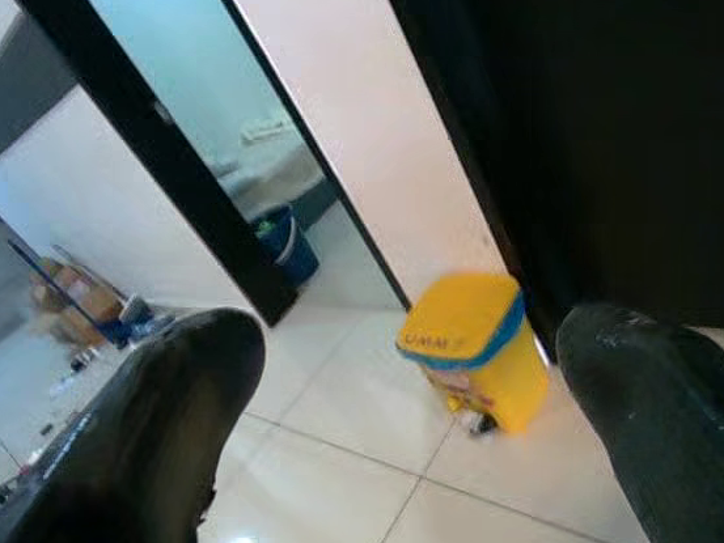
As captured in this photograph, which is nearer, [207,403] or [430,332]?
[207,403]

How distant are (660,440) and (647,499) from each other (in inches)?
0.45

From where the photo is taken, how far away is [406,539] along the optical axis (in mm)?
905

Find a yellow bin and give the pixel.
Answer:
(465, 351)

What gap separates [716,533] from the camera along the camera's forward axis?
0.203 ft

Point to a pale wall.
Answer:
[337,90]

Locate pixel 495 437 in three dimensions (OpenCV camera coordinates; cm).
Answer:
(24.8, 30.9, 98.1)

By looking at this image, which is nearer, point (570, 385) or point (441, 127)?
point (570, 385)

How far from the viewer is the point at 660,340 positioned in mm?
75

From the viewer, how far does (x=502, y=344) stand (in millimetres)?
869

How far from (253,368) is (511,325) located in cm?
82.4

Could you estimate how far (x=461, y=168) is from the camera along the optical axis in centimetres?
86.0

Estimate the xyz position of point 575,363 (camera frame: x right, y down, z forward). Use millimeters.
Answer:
(39, 17, 98)

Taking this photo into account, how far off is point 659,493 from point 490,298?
858 mm

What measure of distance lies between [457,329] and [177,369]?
85.3 centimetres

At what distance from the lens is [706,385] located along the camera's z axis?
0.214 feet

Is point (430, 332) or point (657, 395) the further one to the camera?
point (430, 332)

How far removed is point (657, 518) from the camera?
0.242ft

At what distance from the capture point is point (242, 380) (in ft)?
0.311
